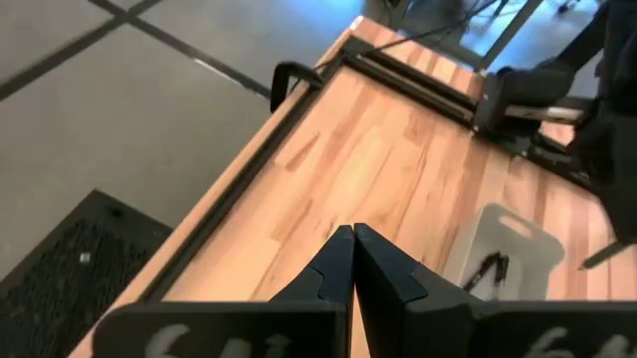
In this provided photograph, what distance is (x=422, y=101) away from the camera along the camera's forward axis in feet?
2.253

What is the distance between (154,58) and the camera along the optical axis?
1737 millimetres

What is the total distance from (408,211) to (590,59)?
0.359 metres

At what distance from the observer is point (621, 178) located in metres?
0.204

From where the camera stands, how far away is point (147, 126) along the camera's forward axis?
151.0 cm

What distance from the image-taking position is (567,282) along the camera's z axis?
1.776ft

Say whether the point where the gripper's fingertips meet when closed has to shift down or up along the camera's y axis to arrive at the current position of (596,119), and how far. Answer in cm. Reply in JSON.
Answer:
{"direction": "up", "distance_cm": 6.2}

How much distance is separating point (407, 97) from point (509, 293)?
1.372ft

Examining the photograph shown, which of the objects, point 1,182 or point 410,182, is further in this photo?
point 1,182

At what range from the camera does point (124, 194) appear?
52.31 inches

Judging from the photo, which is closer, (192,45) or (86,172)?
(86,172)

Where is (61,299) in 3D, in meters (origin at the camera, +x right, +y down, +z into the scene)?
(-0.506, 0.227, 0.619)

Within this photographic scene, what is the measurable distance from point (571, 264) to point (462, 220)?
0.210 meters

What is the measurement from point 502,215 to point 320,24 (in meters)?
1.999

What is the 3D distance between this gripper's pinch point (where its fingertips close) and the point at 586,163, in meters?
0.222

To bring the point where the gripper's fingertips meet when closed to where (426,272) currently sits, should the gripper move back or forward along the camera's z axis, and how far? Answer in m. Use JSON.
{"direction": "back", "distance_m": 0.039}

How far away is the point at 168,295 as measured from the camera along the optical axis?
41.5 cm

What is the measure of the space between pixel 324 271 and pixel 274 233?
0.424 m

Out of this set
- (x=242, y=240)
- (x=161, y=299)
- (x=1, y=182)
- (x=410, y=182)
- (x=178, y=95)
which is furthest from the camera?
(x=178, y=95)

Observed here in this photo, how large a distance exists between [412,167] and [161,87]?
1.513m

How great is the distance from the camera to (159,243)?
706 millimetres

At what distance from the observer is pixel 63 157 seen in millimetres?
1362

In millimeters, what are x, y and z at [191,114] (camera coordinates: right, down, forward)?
(-646, -338, 1593)

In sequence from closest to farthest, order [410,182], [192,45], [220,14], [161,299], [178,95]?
1. [161,299]
2. [410,182]
3. [178,95]
4. [192,45]
5. [220,14]

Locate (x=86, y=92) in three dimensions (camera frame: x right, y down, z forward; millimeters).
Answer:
(-1142, -437, 1546)

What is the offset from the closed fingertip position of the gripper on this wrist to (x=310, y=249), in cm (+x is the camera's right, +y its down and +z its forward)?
(-2.8, 8.0, 37.4)
